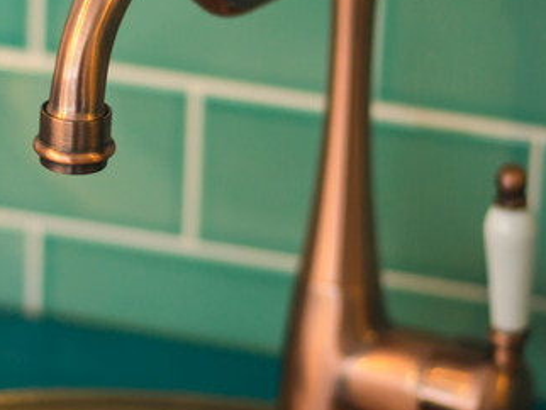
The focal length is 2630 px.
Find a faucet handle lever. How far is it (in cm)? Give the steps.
Position in the image: (509, 254)
Opposite edges: (509, 337), (511, 165)
Apparent size = sqrt((511 - 509)^2 + (337 - 165)^2) = 172 px
Actual size ≈ 6.7 cm
Depth = focal length * actual size / apparent size = 2630 * 6.7 / 172 = 102.4 cm
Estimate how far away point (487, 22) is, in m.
1.127
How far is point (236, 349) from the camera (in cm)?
122.0
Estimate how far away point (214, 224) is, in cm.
120.1
